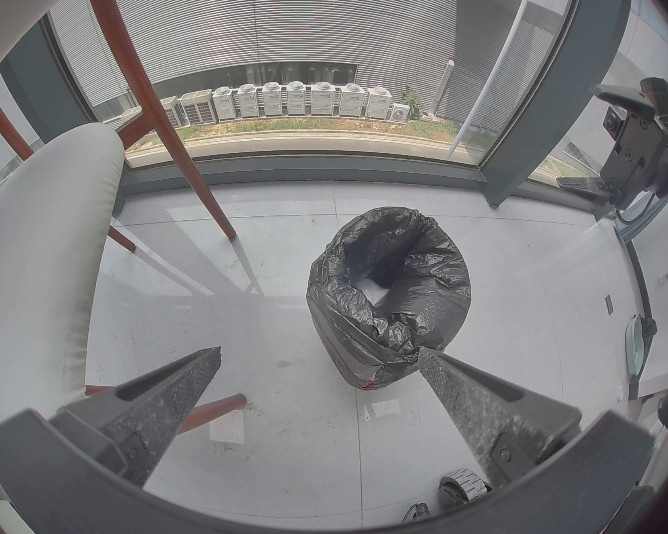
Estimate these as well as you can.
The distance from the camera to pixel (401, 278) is 378 mm.
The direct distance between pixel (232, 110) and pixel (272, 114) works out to 119 mm.
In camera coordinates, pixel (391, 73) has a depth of 419 mm.
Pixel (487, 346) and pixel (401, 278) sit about 411 mm from each other.
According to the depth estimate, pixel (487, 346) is 523 mm from the camera.
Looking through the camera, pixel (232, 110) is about 460 mm away.
